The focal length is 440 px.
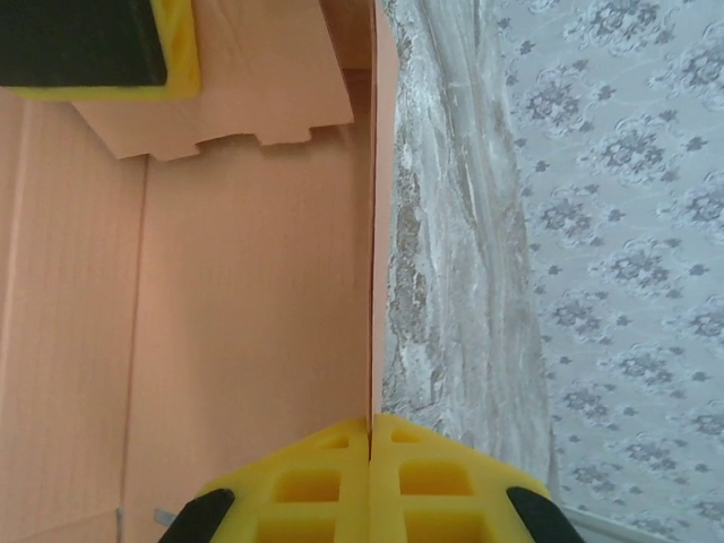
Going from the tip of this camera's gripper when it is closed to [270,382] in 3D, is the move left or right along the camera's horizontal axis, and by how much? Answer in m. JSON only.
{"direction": "left", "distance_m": 0.029}

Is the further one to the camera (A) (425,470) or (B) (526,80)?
(B) (526,80)

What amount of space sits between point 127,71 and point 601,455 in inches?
24.89

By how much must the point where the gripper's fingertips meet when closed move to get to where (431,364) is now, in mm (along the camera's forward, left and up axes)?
(231, -49, -33)

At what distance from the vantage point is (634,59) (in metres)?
0.379

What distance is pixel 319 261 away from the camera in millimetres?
132

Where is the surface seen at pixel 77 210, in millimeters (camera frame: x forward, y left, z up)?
(139, 91, 19)

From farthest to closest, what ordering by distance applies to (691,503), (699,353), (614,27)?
(691,503)
(699,353)
(614,27)

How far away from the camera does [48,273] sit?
135 mm

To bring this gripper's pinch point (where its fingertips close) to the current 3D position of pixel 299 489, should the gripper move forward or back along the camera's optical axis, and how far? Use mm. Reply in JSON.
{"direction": "back", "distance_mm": 20}

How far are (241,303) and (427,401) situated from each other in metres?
0.216

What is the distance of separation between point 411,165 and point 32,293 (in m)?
0.231

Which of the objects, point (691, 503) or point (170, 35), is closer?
point (170, 35)

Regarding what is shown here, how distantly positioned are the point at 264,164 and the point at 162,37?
5.5cm

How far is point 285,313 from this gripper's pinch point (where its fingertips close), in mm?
53

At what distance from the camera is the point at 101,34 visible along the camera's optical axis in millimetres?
75

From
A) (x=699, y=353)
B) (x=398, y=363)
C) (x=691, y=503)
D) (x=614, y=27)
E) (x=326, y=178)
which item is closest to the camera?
(x=326, y=178)

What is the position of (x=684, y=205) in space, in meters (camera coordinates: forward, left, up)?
(0.397, -0.292, 0.061)

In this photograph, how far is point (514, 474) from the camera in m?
0.067

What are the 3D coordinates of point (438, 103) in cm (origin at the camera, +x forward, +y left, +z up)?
(33.0, -5.6, 12.6)

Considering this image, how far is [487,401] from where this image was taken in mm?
397

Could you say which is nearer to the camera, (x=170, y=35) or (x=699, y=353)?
(x=170, y=35)

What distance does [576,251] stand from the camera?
46.9cm

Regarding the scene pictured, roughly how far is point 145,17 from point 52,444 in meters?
0.132

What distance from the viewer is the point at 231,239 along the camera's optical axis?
14.3cm

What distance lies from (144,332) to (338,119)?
102mm

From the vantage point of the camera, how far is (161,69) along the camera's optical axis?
8.7cm
